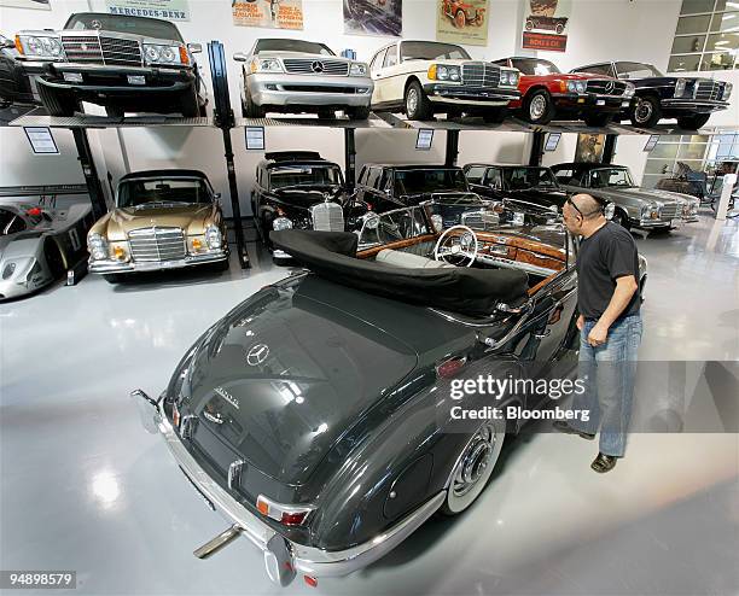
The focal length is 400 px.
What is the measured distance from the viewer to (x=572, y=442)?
282 cm

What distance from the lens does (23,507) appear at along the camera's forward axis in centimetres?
231

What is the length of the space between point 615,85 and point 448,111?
12.2ft

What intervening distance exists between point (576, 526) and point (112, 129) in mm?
10664

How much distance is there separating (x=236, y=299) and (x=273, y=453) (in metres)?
3.99

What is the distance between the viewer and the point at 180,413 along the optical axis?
2119 millimetres

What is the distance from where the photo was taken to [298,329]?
7.18ft

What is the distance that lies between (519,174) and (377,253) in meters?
7.24

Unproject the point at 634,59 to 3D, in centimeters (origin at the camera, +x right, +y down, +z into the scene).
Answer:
(902, -811, 1349)

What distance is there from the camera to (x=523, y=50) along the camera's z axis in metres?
11.6

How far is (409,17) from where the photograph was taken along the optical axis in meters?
10.3

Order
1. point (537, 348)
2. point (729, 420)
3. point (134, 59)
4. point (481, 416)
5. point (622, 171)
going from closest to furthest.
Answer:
1. point (481, 416)
2. point (537, 348)
3. point (729, 420)
4. point (134, 59)
5. point (622, 171)

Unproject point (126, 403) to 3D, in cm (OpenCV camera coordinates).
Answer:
(-199, 87, 325)

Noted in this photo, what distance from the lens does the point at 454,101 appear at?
7.10m

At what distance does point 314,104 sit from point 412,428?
19.2ft

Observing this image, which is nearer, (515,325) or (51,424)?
(515,325)

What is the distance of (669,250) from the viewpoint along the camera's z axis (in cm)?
777

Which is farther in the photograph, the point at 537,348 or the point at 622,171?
the point at 622,171

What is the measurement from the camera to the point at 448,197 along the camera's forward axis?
7.15 meters

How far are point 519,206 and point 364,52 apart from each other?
8.33m

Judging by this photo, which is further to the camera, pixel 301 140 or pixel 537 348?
pixel 301 140

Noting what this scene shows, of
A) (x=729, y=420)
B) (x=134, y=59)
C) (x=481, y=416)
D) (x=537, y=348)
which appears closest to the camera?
(x=481, y=416)

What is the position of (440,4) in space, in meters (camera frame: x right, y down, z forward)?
(1.86, -7.73, 10.43)
